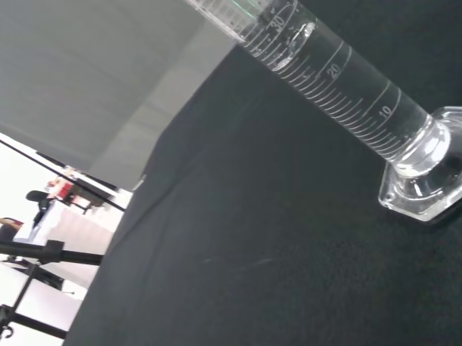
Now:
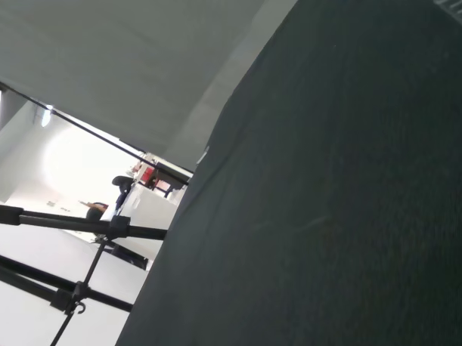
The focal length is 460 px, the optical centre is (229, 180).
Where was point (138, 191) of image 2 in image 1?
[58, 209]
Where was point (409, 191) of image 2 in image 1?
[331, 246]
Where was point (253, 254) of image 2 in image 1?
[203, 286]
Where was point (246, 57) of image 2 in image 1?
[177, 83]
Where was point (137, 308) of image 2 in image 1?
[75, 333]
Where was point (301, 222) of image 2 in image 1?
[246, 261]
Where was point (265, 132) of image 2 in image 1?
[207, 173]
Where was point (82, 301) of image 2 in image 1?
[9, 326]
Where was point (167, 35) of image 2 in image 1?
[99, 57]
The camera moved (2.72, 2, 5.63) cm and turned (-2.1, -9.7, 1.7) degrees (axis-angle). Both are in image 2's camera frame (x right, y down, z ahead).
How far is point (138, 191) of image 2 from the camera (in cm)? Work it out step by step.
Same point in image 1: (58, 209)
Lens distortion: small
Without the rotation = (58, 209) rotated by (2.1, 9.7, -1.7) degrees = (143, 195)
Shift in x = 143 - 138 = 5 px, too small to triangulate
Depth by eye ≈ 273.6 cm
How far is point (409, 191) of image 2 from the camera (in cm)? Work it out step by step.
Same point in image 1: (331, 246)
Lens distortion: small
Without the rotation = (331, 246) rotated by (2.1, 9.7, -1.7) degrees = (418, 228)
Shift in y = 228 - 191 = 37 px
Pixels from centre = 228 - 180 = 48 px
Depth = (focal length * move down - pixels from centre * move ahead) / shift = (460 * 2 - 48 * 5.63) / 37 = (920 - 270.24) / 37 = 649.76 / 37 = 17.6 cm
